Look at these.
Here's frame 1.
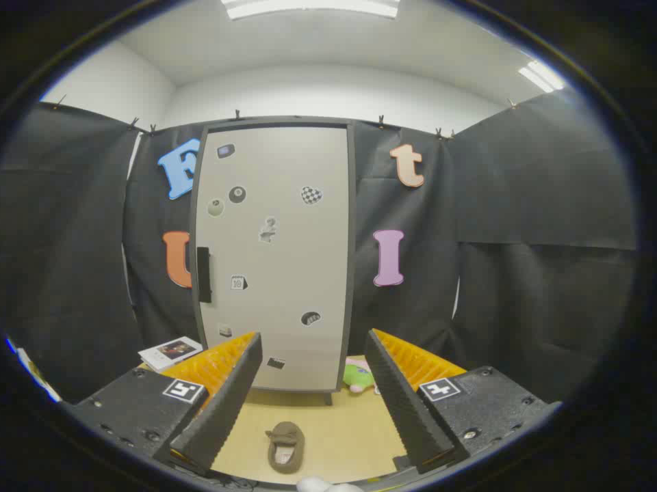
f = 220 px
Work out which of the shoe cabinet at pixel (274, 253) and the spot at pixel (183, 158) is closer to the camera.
The shoe cabinet at pixel (274, 253)
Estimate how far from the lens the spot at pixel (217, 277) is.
~64.8 centimeters
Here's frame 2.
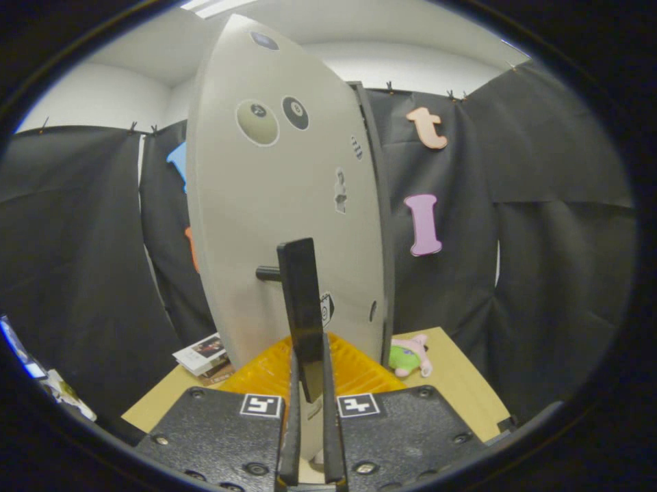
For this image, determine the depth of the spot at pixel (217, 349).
~25.6 centimeters
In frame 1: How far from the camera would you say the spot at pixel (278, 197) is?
~65.9 centimeters
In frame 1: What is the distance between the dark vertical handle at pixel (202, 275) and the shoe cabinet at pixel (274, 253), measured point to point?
~25.4 centimeters
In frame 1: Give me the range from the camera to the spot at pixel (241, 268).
~65.5 centimeters
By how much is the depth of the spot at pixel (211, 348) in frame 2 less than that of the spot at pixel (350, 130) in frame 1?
41.4 centimeters
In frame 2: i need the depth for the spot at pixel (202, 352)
~24.2 centimeters
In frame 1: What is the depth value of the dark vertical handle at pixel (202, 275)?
~63.6 centimeters
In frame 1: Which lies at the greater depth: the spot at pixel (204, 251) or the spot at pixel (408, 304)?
The spot at pixel (408, 304)
